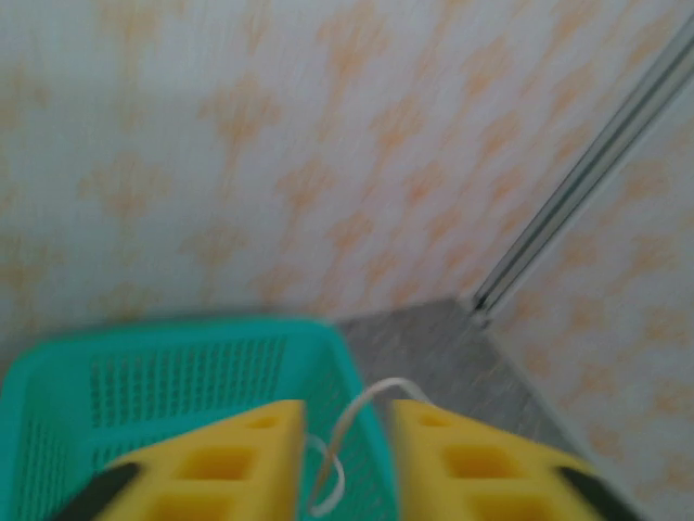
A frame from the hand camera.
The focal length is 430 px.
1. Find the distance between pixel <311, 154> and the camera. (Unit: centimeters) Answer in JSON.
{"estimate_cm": 35.4}
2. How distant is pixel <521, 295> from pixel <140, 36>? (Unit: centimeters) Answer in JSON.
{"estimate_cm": 64.6}
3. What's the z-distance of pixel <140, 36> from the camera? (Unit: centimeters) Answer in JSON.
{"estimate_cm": 23.6}
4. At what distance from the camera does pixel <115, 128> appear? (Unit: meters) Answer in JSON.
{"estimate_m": 0.265}
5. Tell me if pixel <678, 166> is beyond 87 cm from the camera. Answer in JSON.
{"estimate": false}
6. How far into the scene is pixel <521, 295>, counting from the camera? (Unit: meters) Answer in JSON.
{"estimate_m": 0.702}
